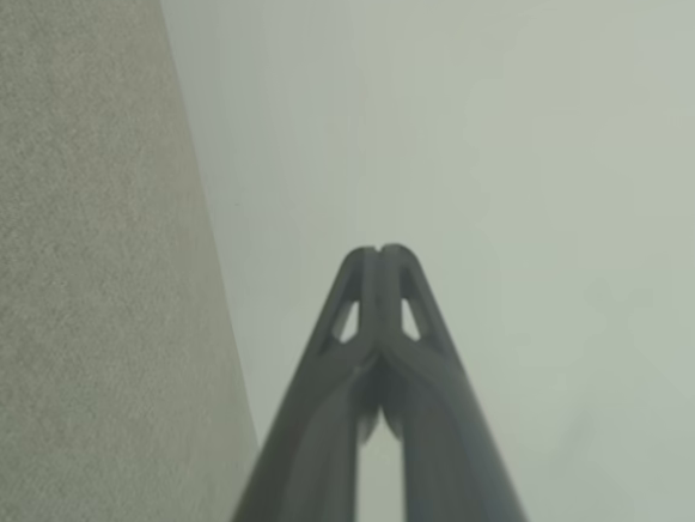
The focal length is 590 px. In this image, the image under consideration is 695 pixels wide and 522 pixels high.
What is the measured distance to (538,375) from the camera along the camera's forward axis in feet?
2.816

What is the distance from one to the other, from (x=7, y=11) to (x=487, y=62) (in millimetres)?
470

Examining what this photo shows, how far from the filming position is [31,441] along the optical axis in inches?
9.09

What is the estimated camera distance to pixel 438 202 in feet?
2.267

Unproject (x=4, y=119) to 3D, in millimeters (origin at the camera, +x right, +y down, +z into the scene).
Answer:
(-119, -50, 208)

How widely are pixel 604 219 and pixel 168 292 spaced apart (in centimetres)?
53.1

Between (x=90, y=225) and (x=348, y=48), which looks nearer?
(x=90, y=225)

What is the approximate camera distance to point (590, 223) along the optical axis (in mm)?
682

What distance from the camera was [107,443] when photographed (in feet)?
0.937

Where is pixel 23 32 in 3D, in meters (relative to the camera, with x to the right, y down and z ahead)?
(-0.119, -0.084, 0.216)

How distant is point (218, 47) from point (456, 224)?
0.337 metres

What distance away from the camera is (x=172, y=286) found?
355 millimetres

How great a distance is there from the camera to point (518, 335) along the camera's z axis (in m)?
0.814

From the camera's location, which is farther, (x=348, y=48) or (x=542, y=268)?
(x=542, y=268)

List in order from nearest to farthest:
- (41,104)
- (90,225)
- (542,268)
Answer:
(41,104)
(90,225)
(542,268)

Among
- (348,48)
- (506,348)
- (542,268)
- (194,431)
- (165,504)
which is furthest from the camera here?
(506,348)

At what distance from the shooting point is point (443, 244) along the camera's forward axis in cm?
73.0

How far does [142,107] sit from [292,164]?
365 millimetres

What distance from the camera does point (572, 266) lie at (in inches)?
28.61

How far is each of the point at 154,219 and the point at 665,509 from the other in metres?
1.028

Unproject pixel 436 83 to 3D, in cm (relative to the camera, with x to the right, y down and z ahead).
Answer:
(9.2, -18.7, 59.7)

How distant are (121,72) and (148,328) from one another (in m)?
0.133

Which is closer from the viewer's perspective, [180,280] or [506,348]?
[180,280]
